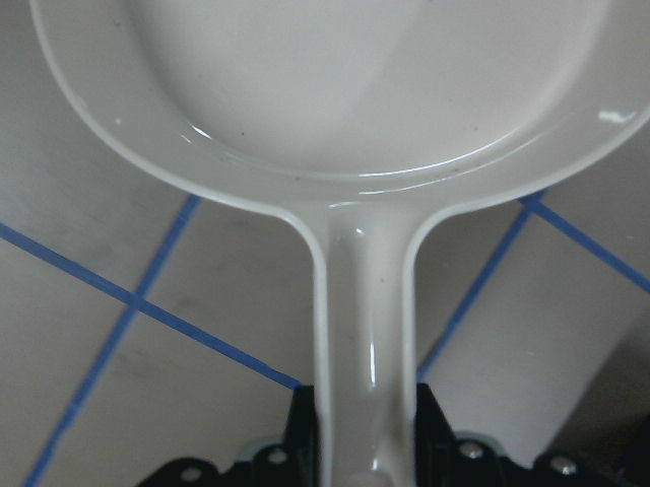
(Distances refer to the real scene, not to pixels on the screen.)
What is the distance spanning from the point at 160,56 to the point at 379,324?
0.144 meters

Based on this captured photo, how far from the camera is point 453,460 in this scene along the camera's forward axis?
0.361 ft

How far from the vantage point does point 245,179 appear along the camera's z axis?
0.178 m

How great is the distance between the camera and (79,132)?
1.119 feet

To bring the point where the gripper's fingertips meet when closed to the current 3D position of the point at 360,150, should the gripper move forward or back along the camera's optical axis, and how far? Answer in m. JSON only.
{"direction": "forward", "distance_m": 0.044}

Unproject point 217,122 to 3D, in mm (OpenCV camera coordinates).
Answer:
(-47, -53, 203)

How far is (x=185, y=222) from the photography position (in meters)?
0.363

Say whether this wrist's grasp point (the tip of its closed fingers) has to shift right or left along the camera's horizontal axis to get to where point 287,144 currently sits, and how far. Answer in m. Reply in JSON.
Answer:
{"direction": "left", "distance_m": 0.029}

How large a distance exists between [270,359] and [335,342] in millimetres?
263

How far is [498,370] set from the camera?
0.419 meters

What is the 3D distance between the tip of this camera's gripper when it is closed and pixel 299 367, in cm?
24.4

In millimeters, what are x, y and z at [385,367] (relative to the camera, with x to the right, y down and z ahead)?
(18, 37, 141)

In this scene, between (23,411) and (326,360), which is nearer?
(326,360)

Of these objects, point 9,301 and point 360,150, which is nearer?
point 360,150

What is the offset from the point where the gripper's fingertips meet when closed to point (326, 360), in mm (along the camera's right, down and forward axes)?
(-12, -23, -18)

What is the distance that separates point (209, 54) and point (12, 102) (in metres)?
0.217

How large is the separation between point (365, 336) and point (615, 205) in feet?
1.162

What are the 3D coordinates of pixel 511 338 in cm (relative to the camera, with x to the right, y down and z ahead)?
(16.3, 8.2, 41.5)

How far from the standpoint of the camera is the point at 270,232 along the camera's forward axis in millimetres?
372

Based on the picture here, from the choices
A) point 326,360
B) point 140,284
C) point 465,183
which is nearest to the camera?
point 326,360

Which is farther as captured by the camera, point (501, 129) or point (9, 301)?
point (9, 301)

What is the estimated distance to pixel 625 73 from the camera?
177 millimetres

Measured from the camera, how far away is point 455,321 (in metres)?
0.406

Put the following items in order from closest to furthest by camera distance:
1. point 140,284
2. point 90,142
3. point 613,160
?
point 90,142, point 140,284, point 613,160

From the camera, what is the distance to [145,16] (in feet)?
0.634

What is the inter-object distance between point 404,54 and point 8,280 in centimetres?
33.3

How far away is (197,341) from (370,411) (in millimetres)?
272
